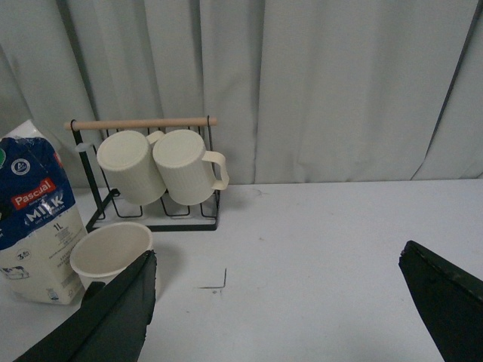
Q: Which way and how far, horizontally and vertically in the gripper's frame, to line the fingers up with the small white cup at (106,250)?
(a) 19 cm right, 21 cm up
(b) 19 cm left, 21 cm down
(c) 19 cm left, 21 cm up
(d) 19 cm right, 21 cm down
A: (b)
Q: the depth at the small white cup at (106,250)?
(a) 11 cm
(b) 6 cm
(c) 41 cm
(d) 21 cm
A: (c)
